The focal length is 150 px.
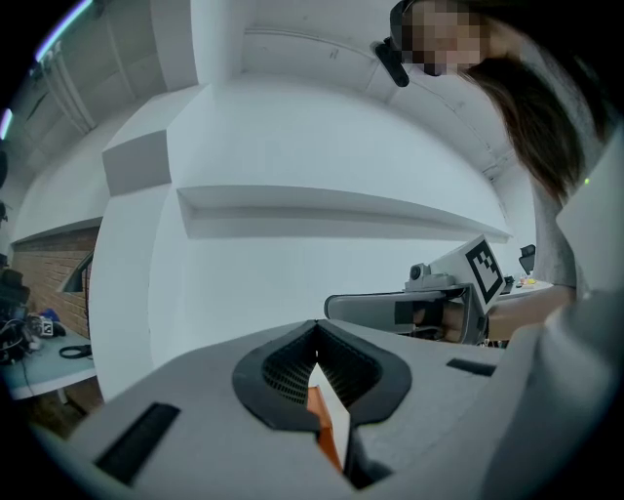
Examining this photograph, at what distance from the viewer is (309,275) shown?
24.29 inches

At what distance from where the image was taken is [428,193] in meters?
0.765

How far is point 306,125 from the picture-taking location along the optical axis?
0.681 m

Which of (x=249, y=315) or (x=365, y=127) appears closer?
(x=249, y=315)

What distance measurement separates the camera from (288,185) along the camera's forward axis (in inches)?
20.99

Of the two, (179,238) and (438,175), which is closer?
(179,238)

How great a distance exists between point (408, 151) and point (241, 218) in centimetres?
121.2

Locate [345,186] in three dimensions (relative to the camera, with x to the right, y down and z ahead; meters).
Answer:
(0.139, -0.271, 0.597)

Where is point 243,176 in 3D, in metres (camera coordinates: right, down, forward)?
(-0.269, -0.280, 0.502)

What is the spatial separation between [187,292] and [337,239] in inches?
27.54

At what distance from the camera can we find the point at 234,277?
545 mm

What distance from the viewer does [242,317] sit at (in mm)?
507

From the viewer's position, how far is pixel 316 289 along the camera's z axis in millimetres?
606

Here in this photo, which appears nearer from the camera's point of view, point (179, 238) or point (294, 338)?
point (294, 338)

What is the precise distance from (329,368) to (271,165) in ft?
2.135

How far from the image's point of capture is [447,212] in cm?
79.5

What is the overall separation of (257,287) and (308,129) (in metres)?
0.836
